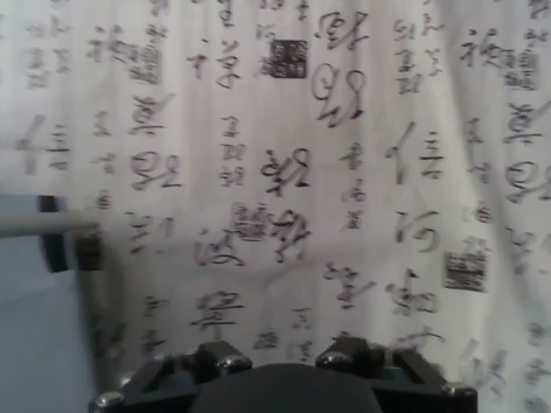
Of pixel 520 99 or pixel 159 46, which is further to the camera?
pixel 159 46

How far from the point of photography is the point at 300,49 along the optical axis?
42.8cm

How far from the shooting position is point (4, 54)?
0.45 meters

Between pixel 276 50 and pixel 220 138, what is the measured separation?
85 mm

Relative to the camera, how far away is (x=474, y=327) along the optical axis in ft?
1.34

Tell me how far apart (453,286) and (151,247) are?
245 millimetres

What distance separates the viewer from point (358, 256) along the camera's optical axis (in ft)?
1.38

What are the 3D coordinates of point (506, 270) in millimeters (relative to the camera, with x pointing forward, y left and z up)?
(405, -179, -49)

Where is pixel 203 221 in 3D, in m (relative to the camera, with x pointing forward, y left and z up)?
(0.434, 0.059, -0.012)

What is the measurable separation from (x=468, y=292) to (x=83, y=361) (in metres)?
0.30

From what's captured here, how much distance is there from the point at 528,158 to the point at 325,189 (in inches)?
6.27

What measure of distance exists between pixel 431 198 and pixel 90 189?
0.917 feet

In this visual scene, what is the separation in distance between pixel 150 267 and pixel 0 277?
0.13 m

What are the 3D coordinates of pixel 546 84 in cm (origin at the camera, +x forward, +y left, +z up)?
(40.4, -21.1, 9.5)

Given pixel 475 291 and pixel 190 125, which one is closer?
pixel 475 291

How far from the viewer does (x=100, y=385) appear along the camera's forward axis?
0.45 metres

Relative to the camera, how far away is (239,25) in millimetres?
433

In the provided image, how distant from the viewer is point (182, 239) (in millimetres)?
435

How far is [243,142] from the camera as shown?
0.43 m

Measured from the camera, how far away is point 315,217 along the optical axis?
1.394 ft
